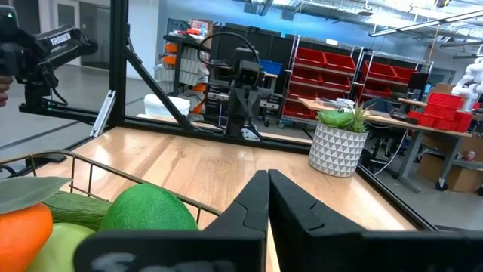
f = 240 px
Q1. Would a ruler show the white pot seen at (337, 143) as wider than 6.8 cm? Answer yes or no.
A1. yes

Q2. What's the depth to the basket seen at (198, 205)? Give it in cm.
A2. The basket seen at (198, 205) sits 20.7 cm from the camera.

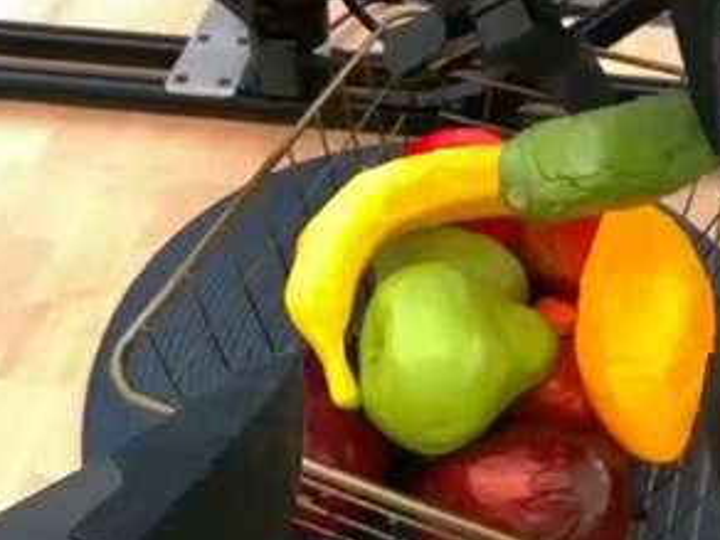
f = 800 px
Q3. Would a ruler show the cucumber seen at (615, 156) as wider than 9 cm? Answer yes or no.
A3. no

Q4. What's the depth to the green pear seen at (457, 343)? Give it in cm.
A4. The green pear seen at (457, 343) sits 30.2 cm from the camera.

